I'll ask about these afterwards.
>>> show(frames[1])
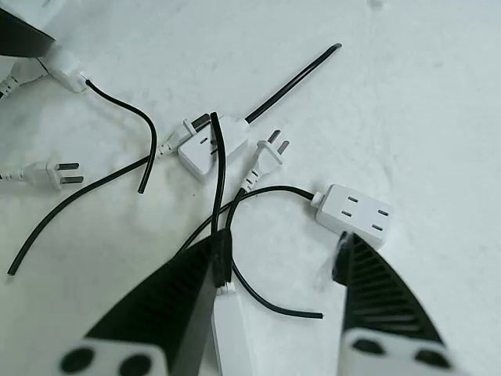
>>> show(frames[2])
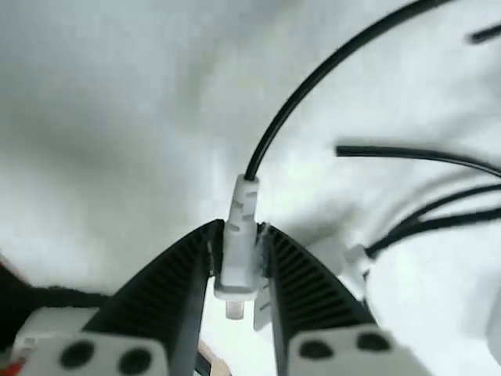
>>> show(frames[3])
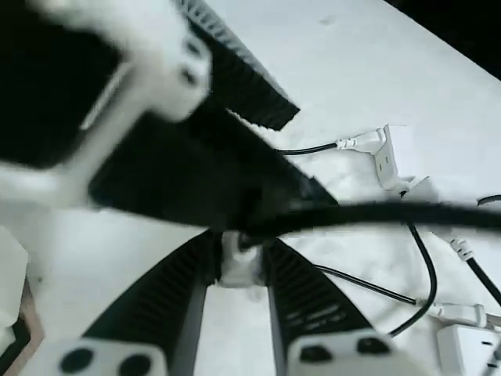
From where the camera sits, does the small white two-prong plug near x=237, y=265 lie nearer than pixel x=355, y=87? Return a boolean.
True

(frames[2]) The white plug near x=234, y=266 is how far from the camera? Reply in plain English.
Its depth is about 0.119 metres.

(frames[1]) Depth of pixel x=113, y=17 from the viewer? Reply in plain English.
About 0.325 metres.

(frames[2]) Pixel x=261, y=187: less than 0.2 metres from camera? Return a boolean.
True

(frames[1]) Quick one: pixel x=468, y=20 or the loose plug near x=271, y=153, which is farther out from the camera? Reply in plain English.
Pixel x=468, y=20 sits farther back.

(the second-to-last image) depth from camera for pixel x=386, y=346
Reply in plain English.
It's 0.076 metres away.

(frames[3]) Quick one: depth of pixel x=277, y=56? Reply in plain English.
Around 0.392 metres.

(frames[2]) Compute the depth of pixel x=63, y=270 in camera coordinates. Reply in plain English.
Around 0.168 metres.

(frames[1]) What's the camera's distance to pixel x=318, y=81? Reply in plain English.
Looks like 0.296 metres.

